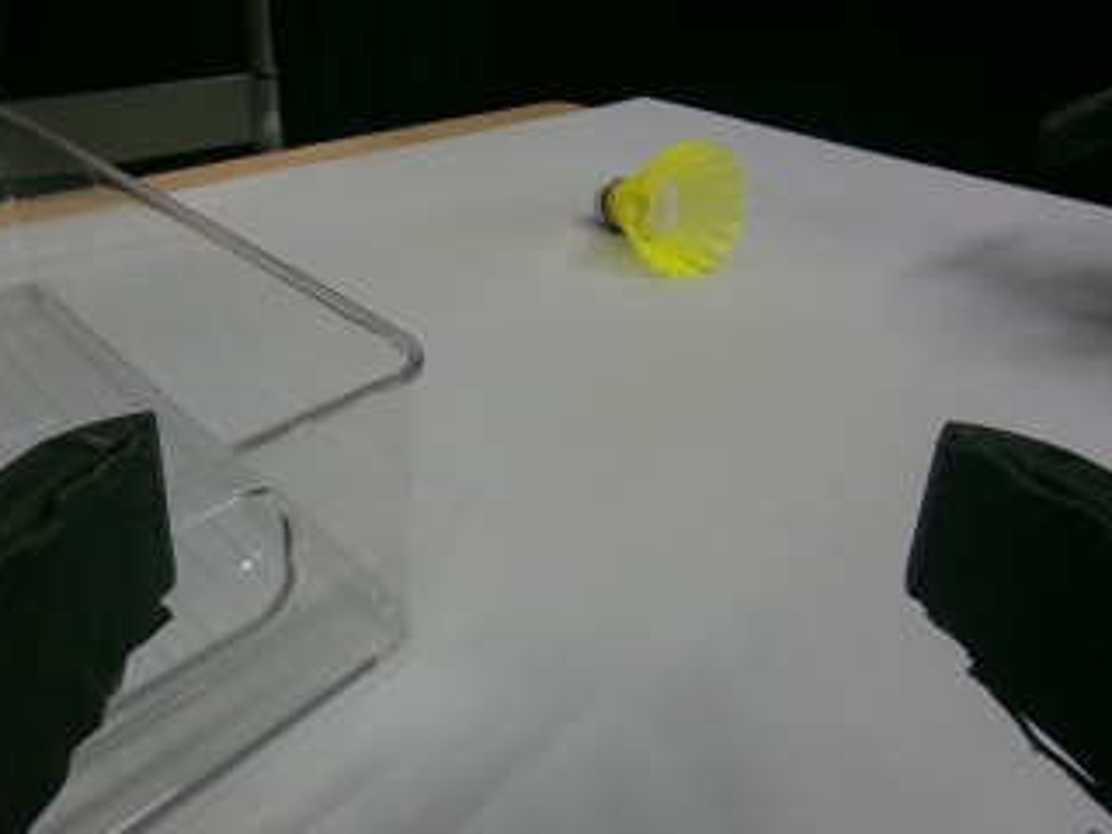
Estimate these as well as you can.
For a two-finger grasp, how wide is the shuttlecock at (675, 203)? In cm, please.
6.5 centimeters
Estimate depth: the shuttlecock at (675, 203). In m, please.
0.381 meters
